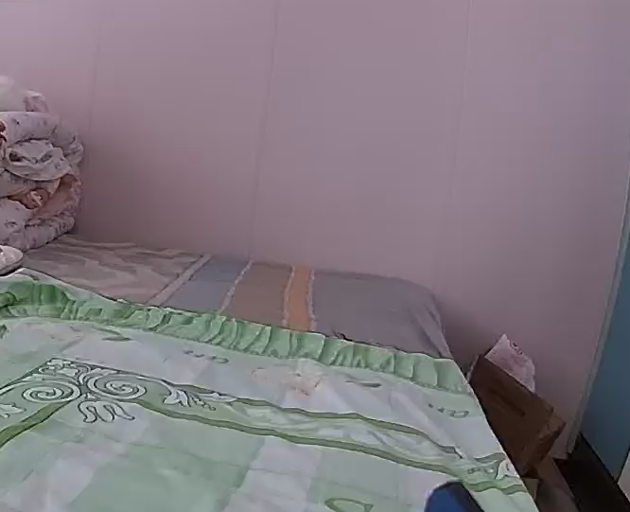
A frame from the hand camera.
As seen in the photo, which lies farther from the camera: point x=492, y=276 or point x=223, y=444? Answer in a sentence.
In terms of distance to the camera, between point x=492, y=276 and point x=223, y=444 the larger belongs to point x=492, y=276.

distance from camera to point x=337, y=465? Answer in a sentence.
As far as I can tell, point x=337, y=465 is 0.568 m from the camera.

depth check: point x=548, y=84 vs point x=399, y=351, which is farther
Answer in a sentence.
Of point x=548, y=84 and point x=399, y=351, the one sitting further away is point x=548, y=84.

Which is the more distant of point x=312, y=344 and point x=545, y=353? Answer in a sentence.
Ranking point x=312, y=344 and point x=545, y=353 by depth, the farther comes out as point x=545, y=353.

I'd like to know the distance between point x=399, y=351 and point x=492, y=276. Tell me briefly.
The distance of point x=399, y=351 from point x=492, y=276 is about 0.854 m.

